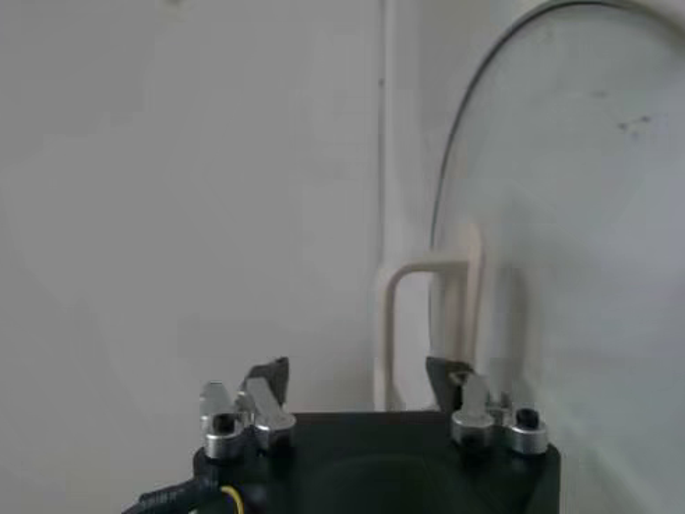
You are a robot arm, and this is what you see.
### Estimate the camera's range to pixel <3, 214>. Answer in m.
0.570 m

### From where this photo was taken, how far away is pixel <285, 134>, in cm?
59.1 cm

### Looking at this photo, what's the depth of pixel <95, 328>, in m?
0.618 m

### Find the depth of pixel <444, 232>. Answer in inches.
13.7 in

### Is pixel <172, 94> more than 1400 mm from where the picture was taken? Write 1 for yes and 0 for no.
0

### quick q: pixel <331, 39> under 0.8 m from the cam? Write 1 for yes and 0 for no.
1

